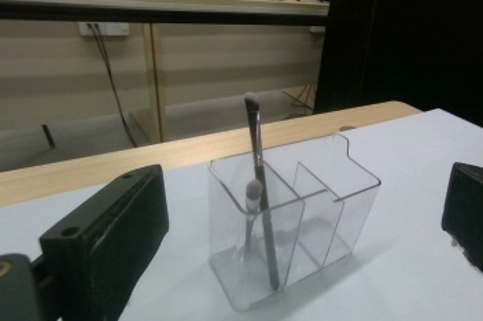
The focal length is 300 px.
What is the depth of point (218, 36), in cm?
145.5
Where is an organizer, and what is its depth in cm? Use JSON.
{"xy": [313, 242], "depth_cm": 22.7}
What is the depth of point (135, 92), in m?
1.341
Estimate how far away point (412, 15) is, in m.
1.198
